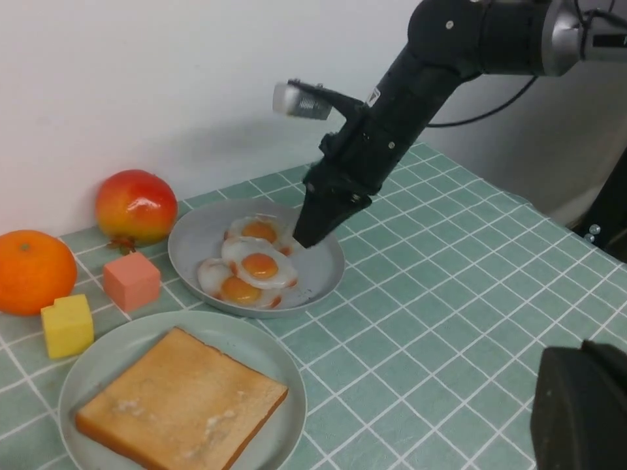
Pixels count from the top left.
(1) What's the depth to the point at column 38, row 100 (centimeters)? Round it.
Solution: About 53 centimeters.
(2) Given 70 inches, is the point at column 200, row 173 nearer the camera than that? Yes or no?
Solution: Yes.
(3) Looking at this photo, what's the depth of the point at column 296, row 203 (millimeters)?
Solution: About 796 millimeters.
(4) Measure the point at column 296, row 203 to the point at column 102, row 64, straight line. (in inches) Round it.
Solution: About 12 inches.
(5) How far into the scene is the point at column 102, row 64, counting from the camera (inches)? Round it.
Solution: About 22 inches.
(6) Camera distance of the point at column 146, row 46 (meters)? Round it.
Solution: About 0.58 meters.
